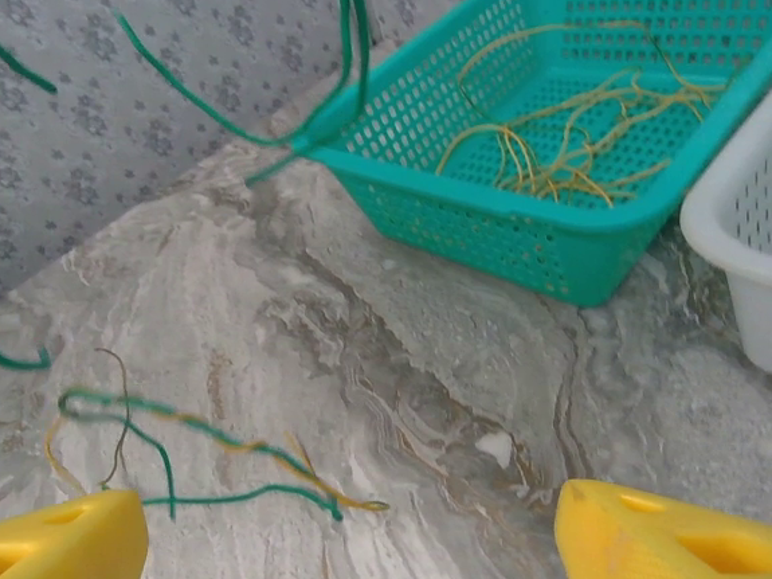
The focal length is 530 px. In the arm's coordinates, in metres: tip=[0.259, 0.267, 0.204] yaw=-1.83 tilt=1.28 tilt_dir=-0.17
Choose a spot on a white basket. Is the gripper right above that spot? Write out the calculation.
White basket: at (725, 219)
Where the gripper would land: below the picture
Offset right in the picture ~ 0.149 m
Offset up in the picture ~ 0.148 m
Picture right, in the arm's axes = (cos(yaw), sin(yaw)) = (cos(-1.83), sin(-1.83)) = (-0.256, -0.967)
Picture up, in the arm's axes = (-sin(yaw), cos(yaw)) = (0.967, -0.256)
Move = offset right * picture right + offset up * picture up = 0.149 * (-0.256, -0.967) + 0.148 * (0.967, -0.256) = (0.105, -0.182) m
Target = tip + move = (0.259, 0.267) + (0.105, -0.182) = (0.364, 0.085) m
Distance to move = sqrt(0.105**2 + (-0.182)**2) = 0.210 m
Lined up (within 0.02 m)? 0.210 >= 0.02, so no
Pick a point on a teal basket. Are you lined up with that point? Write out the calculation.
Teal basket: at (571, 249)
Where the gripper would land: below the picture
Offset right in the picture ~ 0.093 m
Offset up in the picture ~ 0.180 m
Picture right, in the arm's axes = (cos(yaw), sin(yaw)) = (cos(-1.83), sin(-1.83)) = (-0.256, -0.967)
Picture up, in the arm's axes = (-sin(yaw), cos(yaw)) = (0.967, -0.256)
Move = offset right * picture right + offset up * picture up = 0.093 * (-0.256, -0.967) + 0.180 * (0.967, -0.256) = (0.150, -0.136) m
Target = tip + move = (0.259, 0.267) + (0.150, -0.136) = (0.409, 0.131) m
Distance to move = sqrt(0.150**2 + (-0.136)**2) = 0.202 m
Lined up (within 0.02 m)? 0.202 >= 0.02, so no
